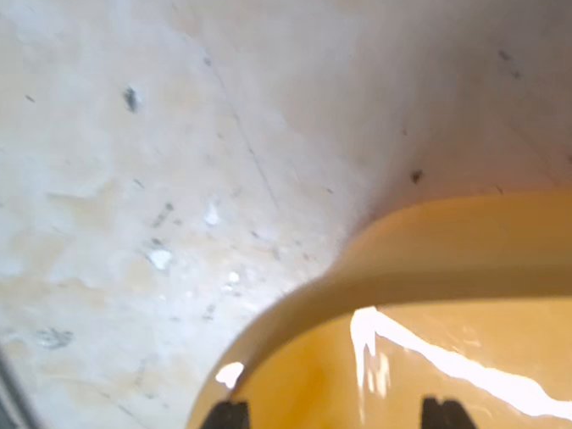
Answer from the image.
Between the point at <347, 203> and the point at <501, 121>, what's the distance? Measure in centimetres. A rough figure will do.
5cm
Find out if the point at <272, 2> is farther than 6cm from the camera
yes
How far is the point at <272, 2> to the point at <391, 389>? Measure in centimetres. A rough figure will do.
10cm
how far away is the point at <347, 203> from the camera in this shot
Measure in centimetres. A rough figure will do.
16cm
i need the depth for the point at <422, 175>
Measure in centimetres. A rough figure will do.
15cm
What's the depth to the point at <188, 33>? Measure in centimetres. A rough figure will do.
16cm
i need the depth for the point at <60, 186>
Measure in centimetres. A rough figure will do.
19cm
whats closer to the camera the point at <391, 389> or the point at <501, 121>
the point at <501, 121>
